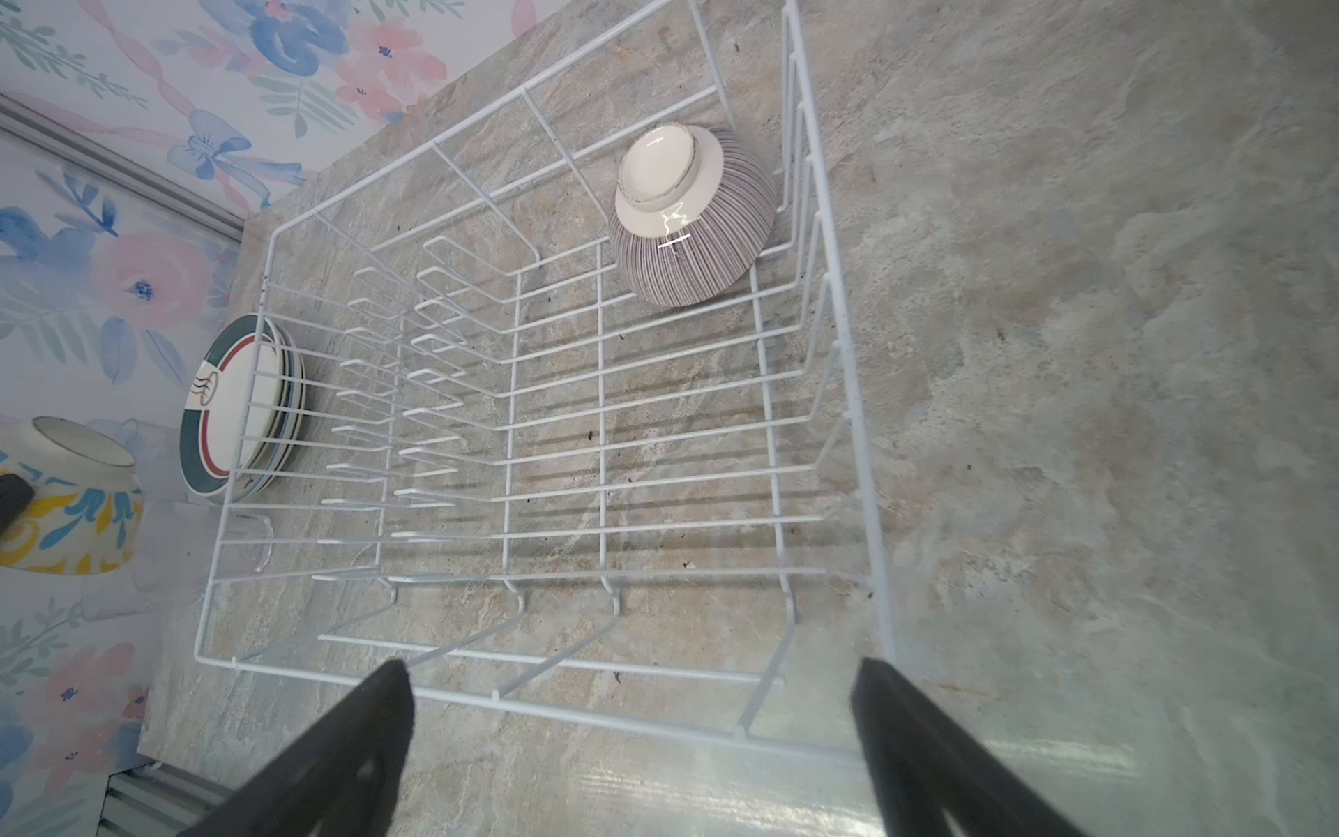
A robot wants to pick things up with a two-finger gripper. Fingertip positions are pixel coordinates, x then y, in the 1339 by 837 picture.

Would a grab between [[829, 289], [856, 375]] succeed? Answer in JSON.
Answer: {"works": false, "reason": "too_narrow"}

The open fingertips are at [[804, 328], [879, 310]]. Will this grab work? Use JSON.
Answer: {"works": true}

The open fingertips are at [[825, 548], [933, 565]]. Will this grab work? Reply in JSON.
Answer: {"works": true}

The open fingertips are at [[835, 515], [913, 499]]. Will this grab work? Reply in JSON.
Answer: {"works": true}

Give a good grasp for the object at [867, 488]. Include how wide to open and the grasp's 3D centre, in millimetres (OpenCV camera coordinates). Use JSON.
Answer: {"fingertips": [[836, 526], [915, 523]], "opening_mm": 27, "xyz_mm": [93, 38, 180]}

